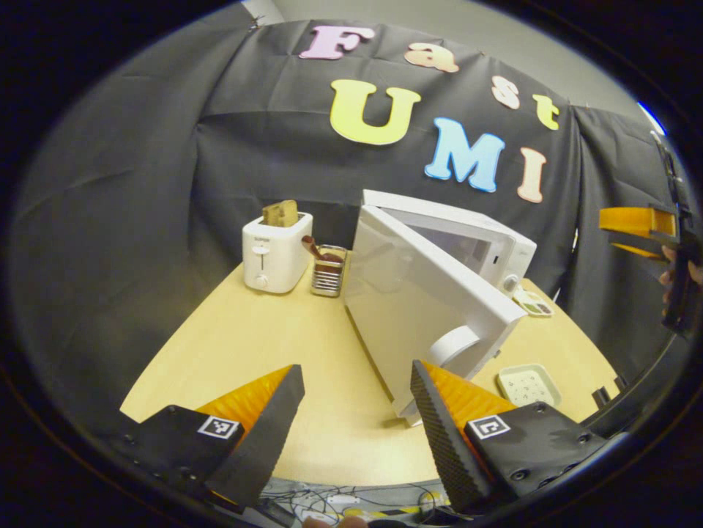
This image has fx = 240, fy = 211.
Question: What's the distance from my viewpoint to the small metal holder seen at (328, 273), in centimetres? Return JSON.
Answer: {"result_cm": 56.1}

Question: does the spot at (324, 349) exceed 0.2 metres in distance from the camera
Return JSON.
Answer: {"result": true}

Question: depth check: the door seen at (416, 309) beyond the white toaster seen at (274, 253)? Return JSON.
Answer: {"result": false}

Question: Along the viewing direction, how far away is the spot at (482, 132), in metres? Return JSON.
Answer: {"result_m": 0.758}

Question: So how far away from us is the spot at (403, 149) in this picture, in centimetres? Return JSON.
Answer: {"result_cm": 80.9}

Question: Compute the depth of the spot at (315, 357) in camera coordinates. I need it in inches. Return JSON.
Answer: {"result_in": 15.2}

